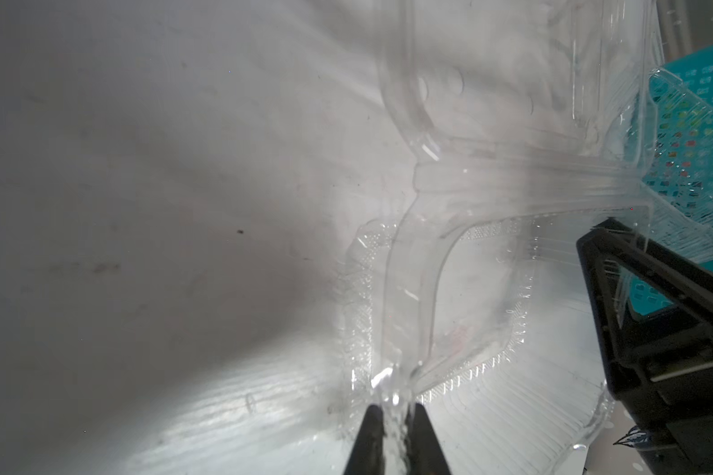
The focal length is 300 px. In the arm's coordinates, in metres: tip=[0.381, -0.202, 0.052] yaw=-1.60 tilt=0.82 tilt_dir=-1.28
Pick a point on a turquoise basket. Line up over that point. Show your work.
Turquoise basket: at (697, 164)
Spot straight below the gripper: (328, 365)
Gap right in the image ≈ 0.408 m
Gap up in the image ≈ 0.072 m
Image right, in the arm's axes = (cos(yaw), sin(yaw)) = (cos(-1.60), sin(-1.60)) = (-0.029, -1.000)
Image up, in the arm's axes = (-sin(yaw), cos(yaw)) = (1.000, -0.029)
Move = gap right * image right + gap up * image up = 0.408 * (-0.029, -1.000) + 0.072 * (1.000, -0.029) = (0.060, -0.410) m
New position = tip + move = (0.381, -0.202) + (0.060, -0.410) = (0.441, -0.612) m
Distance to move = sqrt(0.060^2 + (-0.410)^2) = 0.414 m
Lined up already (within 0.02 m)? 0.414 >= 0.02, so no
